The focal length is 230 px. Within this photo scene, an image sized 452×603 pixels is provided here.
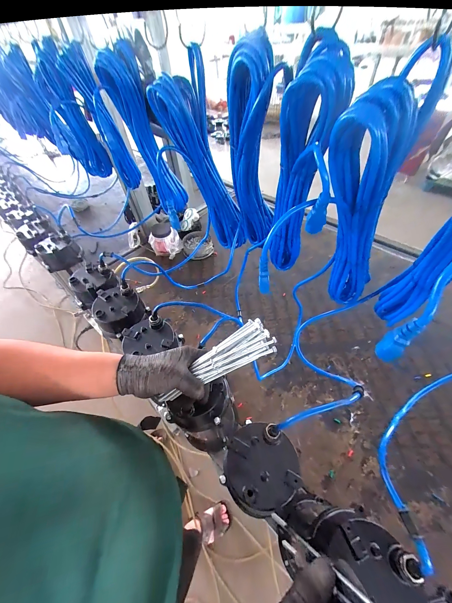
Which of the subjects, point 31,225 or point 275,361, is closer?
point 275,361

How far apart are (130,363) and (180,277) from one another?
0.698 metres

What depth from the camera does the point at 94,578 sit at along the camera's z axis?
8.01 inches

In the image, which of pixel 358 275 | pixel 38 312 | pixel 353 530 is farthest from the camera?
pixel 38 312

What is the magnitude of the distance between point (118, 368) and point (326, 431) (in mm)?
530

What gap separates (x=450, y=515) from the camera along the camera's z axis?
1.544ft

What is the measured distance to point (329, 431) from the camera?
0.580 metres

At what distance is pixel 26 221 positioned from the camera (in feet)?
2.754

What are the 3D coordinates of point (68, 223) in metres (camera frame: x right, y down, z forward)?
(-0.643, -0.317, 0.940)

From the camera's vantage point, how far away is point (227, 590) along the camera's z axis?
0.946 metres

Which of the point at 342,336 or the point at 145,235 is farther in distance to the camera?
the point at 145,235

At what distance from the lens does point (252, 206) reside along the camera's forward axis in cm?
48.2

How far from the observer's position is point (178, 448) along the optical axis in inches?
47.75

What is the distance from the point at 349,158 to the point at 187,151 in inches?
13.61

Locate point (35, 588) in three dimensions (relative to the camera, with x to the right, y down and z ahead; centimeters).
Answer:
(-13.3, 20.0, 16.0)

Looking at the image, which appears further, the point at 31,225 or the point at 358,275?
the point at 31,225

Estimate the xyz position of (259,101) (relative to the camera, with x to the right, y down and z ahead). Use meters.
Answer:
(0.045, -0.270, 0.311)

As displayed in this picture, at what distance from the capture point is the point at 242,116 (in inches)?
13.41

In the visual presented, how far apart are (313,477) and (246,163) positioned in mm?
685

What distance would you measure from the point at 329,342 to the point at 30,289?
7.960 ft

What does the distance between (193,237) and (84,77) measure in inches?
23.20

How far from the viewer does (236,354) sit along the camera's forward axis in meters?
0.367

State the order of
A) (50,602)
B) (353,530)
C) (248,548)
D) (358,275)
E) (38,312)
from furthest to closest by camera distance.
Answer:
(38,312)
(248,548)
(358,275)
(353,530)
(50,602)
